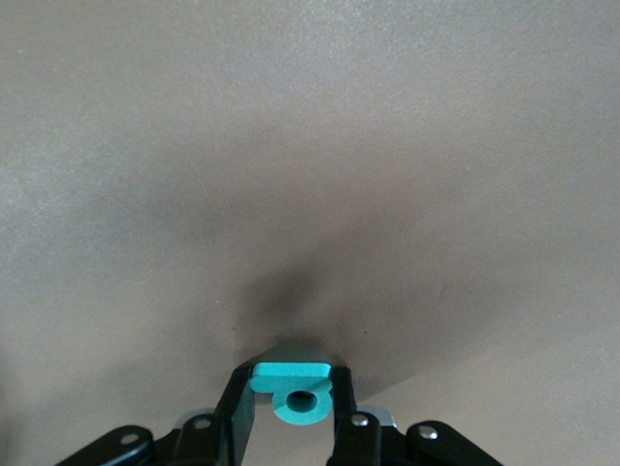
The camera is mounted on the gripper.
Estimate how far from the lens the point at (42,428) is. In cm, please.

It's 16.2 cm away.

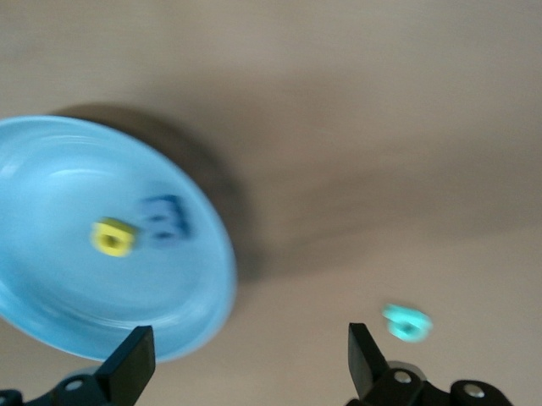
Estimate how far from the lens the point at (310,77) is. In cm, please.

It's 18.0 cm away.

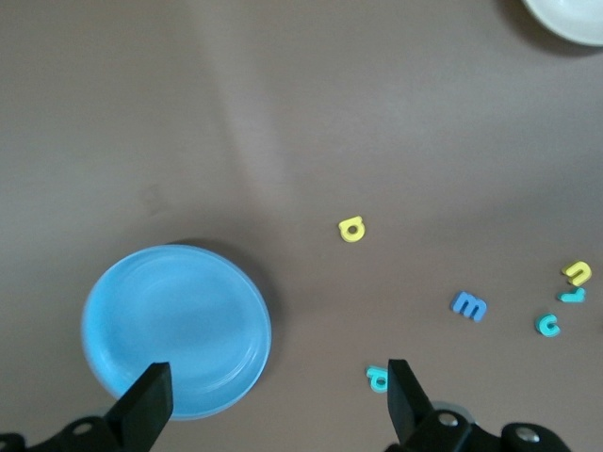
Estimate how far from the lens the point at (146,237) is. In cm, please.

It's 39.3 cm away.

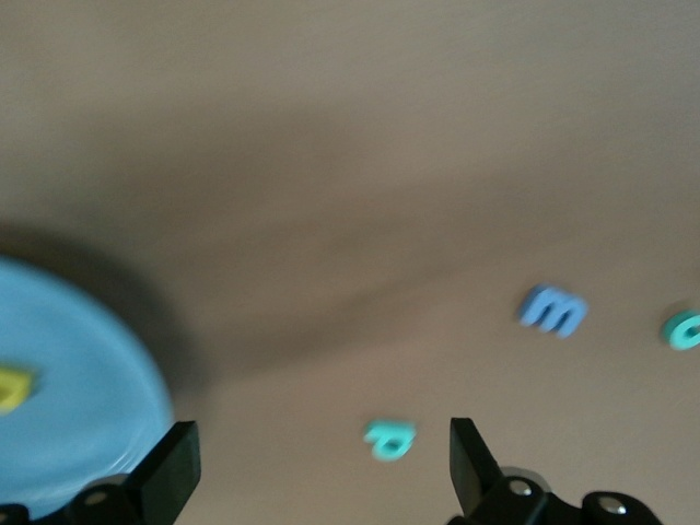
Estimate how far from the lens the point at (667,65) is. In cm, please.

It's 20.3 cm away.

